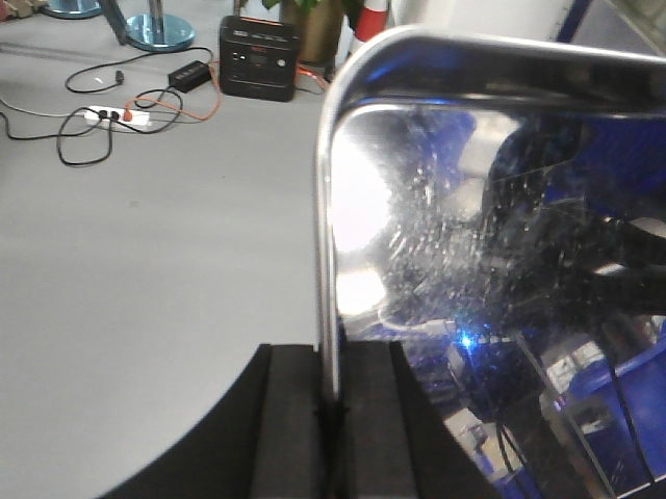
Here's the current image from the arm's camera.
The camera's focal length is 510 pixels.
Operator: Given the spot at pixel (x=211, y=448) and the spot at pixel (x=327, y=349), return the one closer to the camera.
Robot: the spot at pixel (x=211, y=448)
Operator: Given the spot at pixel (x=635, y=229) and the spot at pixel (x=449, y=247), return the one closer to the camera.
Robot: the spot at pixel (x=449, y=247)
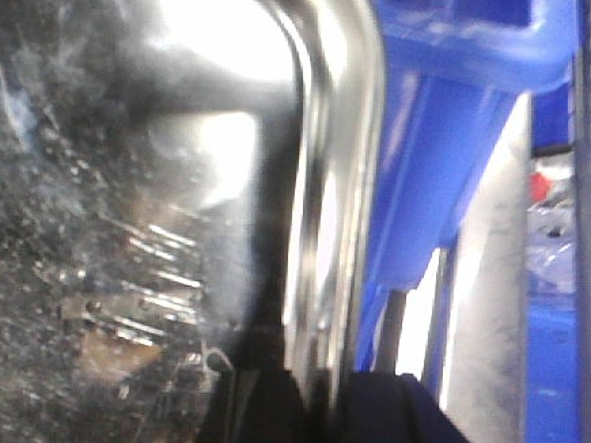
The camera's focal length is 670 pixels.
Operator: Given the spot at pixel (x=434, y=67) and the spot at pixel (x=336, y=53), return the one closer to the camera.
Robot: the spot at pixel (x=336, y=53)
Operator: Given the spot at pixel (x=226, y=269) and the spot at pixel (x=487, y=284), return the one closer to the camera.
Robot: the spot at pixel (x=226, y=269)
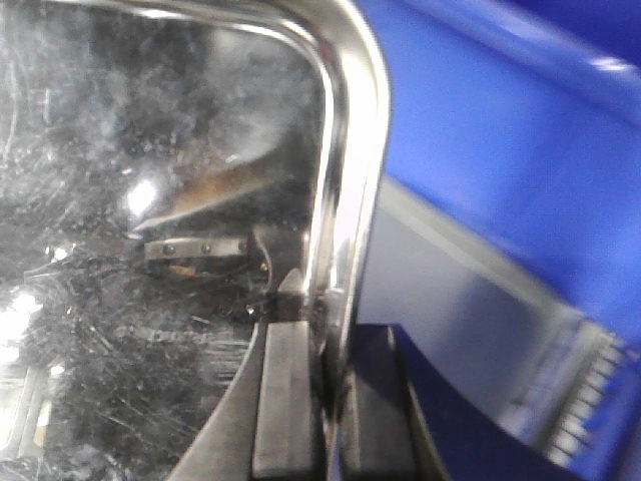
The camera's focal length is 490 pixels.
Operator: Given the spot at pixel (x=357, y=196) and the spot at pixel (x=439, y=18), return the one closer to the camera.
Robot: the spot at pixel (x=357, y=196)
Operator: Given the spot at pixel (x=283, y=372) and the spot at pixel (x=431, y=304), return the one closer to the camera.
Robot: the spot at pixel (x=283, y=372)
